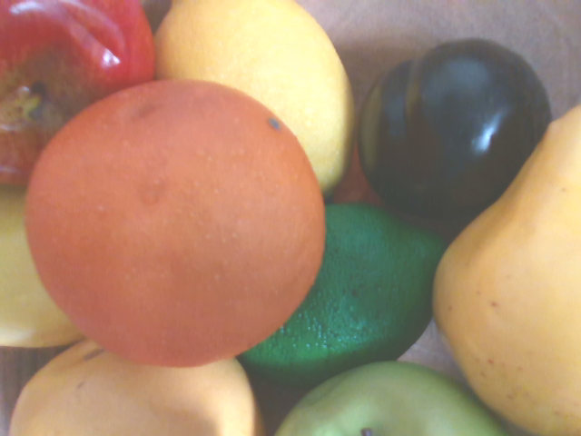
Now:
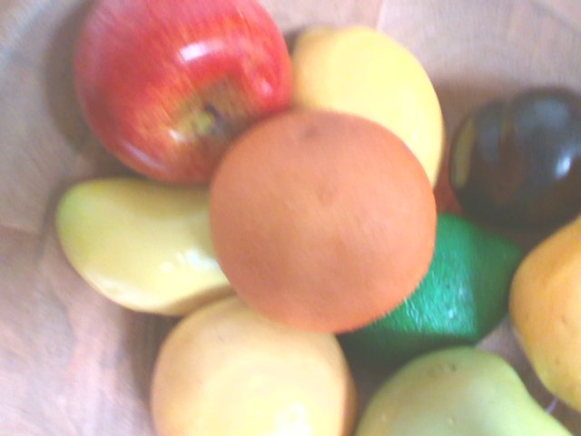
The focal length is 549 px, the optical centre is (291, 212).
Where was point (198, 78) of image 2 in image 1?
[11, 51]
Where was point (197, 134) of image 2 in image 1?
[23, 122]
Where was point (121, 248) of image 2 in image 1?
out of view
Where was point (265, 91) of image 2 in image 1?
[107, 61]
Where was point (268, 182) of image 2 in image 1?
[77, 180]
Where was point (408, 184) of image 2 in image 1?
[269, 173]
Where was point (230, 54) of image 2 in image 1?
[49, 17]
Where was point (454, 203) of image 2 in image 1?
[370, 188]
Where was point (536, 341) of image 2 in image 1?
[457, 354]
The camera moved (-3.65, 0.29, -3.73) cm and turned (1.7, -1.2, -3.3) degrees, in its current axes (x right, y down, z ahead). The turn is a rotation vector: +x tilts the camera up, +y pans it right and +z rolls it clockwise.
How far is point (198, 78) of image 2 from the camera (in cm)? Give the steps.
Same point in image 1: (11, 51)
Lens distortion: small
With the camera's turn undone = (11, 51) rotated by (-1.7, 1.2, 3.3) degrees = (37, 55)
Parallax in x = 37 - 198 = -161 px
Pixels from centre = 37 - 291 = -254 px
Depth = (focal length · move right - pixels from centre · move ahead) / parallax = (549 · (-3.65) - (-254) · (-3.73)) / (-161) = (-2003.85 - 947.42) / (-161) = -2951.27 / (-161) = 18.3 cm
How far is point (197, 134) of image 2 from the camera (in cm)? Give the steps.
Same point in image 1: (23, 122)
Lens distortion: small
With the camera's turn undone = (23, 122) rotated by (-1.7, 1.2, 3.3) degrees = (43, 125)
Parallax in x = 43 - 197 = -154 px
Pixels from centre = 43 - 291 = -248 px
Depth = (focal length · move right - pixels from centre · move ahead) / parallax = (549 · (-3.65) - (-248) · (-3.73)) / (-154) = (-2003.85 - 925.04) / (-154) = -2928.89 / (-154) = 19.0 cm
